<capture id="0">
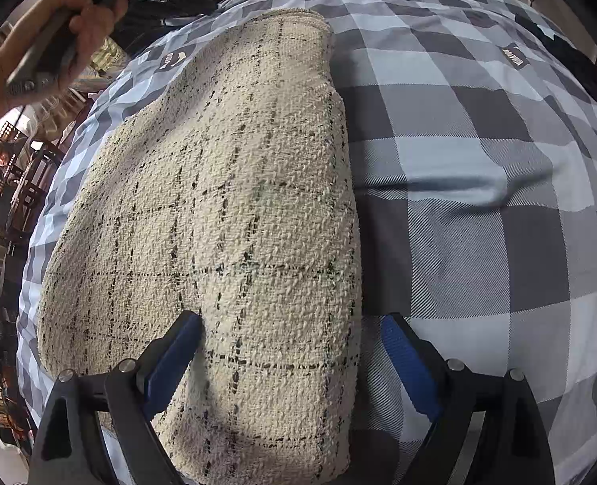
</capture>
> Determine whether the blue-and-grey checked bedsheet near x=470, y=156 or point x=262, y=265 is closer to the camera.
point x=262, y=265
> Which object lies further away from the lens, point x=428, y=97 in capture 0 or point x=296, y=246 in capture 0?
point x=428, y=97 in capture 0
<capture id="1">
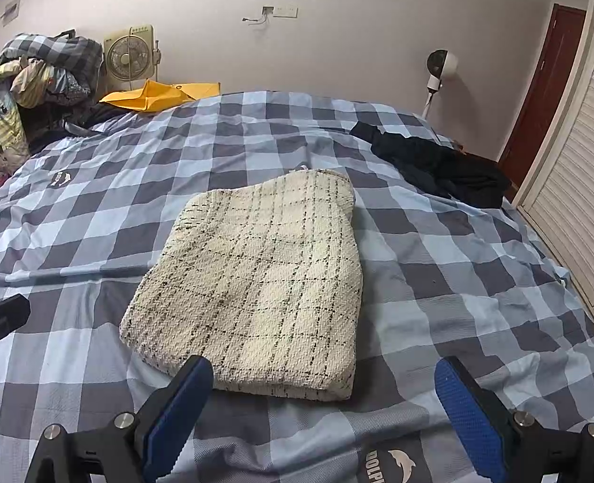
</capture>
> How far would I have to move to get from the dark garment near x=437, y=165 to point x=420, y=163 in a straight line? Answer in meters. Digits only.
0.044
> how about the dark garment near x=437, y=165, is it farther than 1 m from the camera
no
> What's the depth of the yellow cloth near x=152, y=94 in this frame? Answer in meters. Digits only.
0.861
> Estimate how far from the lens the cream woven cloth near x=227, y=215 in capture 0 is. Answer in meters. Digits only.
0.108
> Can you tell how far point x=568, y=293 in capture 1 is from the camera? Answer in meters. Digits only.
0.419
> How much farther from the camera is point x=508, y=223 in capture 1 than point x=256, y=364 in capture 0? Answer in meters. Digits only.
0.496
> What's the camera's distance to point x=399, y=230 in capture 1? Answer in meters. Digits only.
0.497
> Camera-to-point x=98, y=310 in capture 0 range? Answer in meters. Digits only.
0.138
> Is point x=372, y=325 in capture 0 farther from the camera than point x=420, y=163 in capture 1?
no
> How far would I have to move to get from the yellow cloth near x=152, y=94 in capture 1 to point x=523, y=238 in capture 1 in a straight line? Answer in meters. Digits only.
1.210
